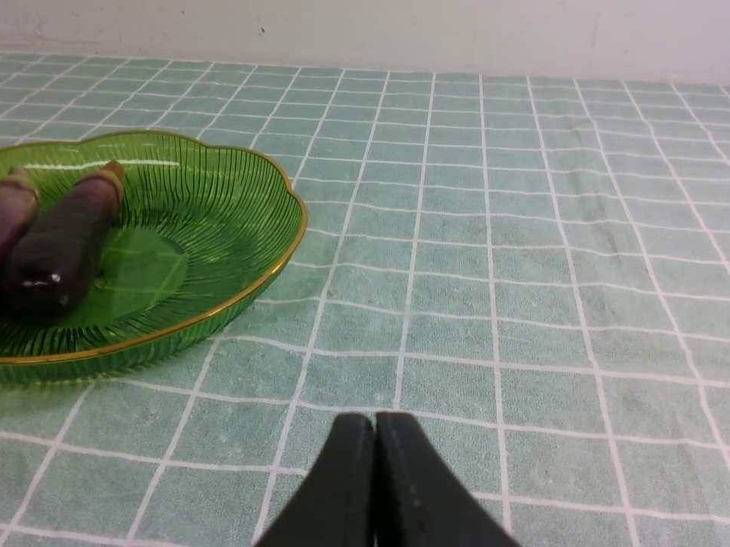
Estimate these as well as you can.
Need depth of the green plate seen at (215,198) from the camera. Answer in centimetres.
Depth: 47.7 cm.
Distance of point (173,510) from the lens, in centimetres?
Roughly 27.3 cm from the viewpoint.
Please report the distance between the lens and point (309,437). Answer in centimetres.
Its depth is about 30.5 cm.
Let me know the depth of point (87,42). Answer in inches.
Somewhere near 30.4 in.
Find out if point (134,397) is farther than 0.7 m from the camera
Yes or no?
no
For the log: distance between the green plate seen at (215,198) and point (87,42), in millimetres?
Straight line: 414 mm.
